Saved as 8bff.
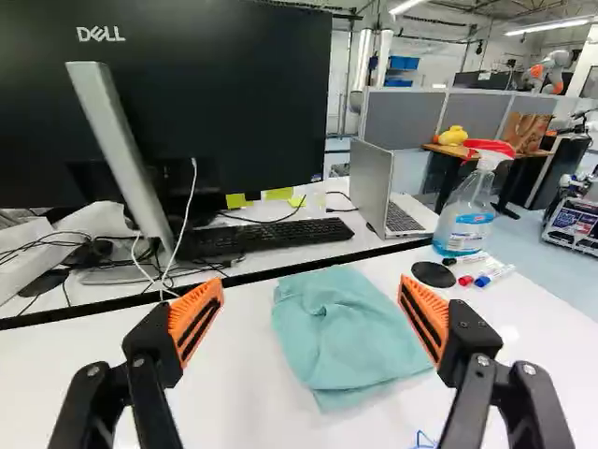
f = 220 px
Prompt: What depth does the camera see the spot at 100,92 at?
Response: 12.3 inches

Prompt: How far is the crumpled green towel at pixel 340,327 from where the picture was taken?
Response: 13.9 inches

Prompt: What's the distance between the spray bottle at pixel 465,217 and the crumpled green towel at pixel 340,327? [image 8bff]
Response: 15.2 inches

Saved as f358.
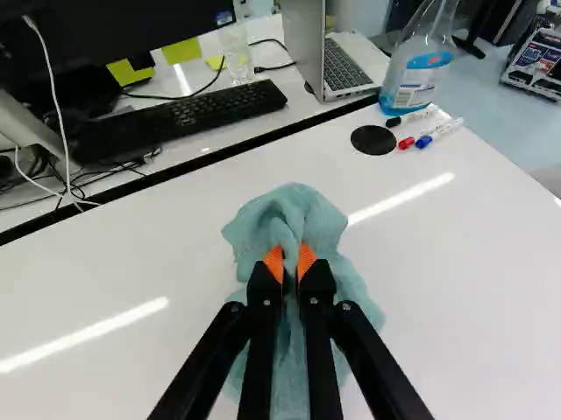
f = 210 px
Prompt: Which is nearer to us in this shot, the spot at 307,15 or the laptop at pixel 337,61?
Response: The spot at 307,15

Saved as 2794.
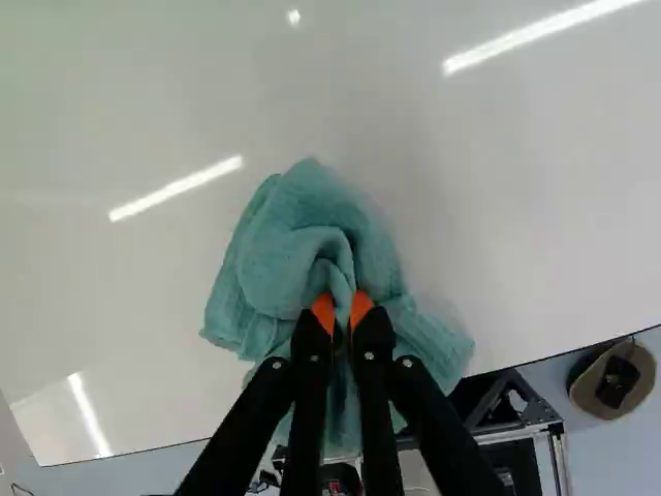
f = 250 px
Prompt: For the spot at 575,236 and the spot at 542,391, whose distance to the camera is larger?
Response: The spot at 542,391

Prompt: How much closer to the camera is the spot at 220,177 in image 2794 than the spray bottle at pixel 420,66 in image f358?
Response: 6.1 inches

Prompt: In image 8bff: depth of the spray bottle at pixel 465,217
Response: 19.7 inches

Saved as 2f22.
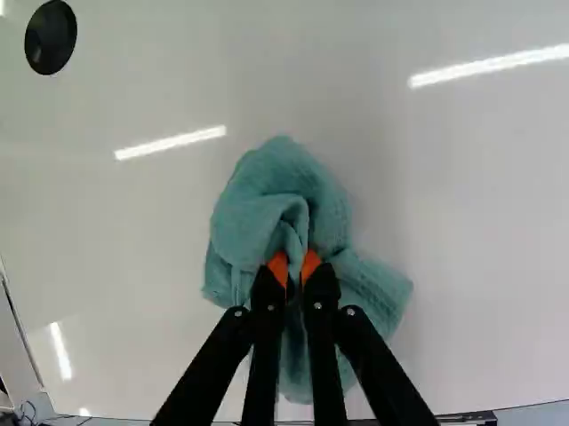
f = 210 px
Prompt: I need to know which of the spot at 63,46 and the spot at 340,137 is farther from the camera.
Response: The spot at 63,46

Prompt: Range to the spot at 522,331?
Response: 7.3 inches

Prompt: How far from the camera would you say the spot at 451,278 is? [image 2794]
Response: 7.6 inches

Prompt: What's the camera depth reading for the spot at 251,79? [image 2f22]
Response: 8.0 inches

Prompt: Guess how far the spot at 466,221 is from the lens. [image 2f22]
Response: 7.3 inches

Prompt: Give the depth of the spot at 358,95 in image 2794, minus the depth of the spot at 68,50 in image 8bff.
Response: -5.1 inches

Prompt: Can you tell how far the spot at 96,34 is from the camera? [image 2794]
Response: 8.6 inches

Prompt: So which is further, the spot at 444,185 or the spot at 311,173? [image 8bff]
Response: The spot at 444,185

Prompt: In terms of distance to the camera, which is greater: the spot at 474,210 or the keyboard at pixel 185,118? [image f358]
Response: The keyboard at pixel 185,118

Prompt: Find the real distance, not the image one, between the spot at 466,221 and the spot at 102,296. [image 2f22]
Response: 16.1 inches

